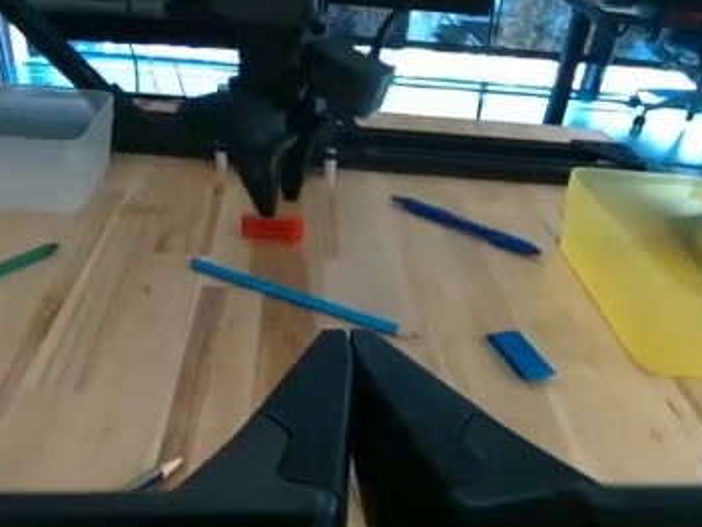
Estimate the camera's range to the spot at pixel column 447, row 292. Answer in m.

0.491 metres

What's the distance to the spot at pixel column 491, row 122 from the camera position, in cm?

81.2 centimetres

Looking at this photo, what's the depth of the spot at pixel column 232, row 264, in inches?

19.3 inches

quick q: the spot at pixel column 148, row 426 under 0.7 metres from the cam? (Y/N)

Y

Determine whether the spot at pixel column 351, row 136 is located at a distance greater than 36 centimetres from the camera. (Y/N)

Y

